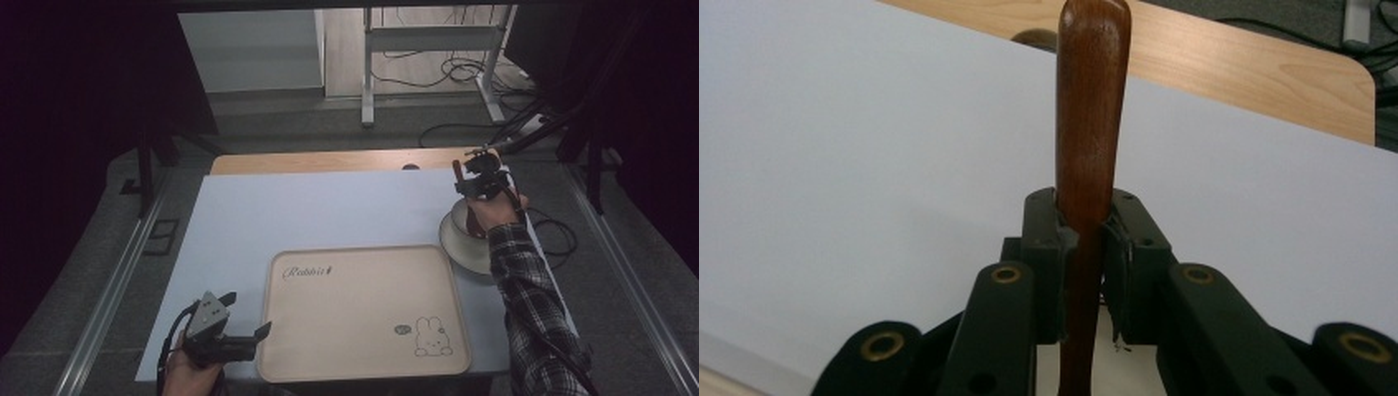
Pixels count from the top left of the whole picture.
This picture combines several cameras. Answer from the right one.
Between pixel (1291, 116) and the wooden handle at (1090, 106), the object deeper in the scene is pixel (1291, 116).
The camera sees pixel (775, 91) at a depth of 232 millimetres.
From the camera's viewpoint, the closer of pixel (1326, 243) and pixel (1284, 17) is pixel (1326, 243).
Of the pair pixel (965, 261) and pixel (884, 67), the one farther out is pixel (884, 67).
